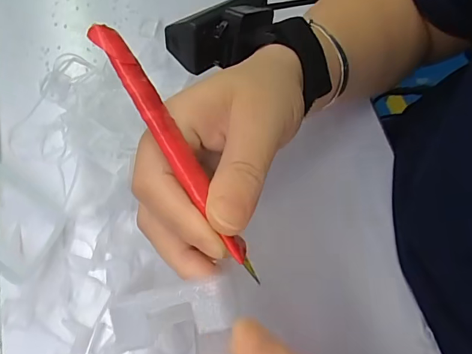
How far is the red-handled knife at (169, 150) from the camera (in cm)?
16.3
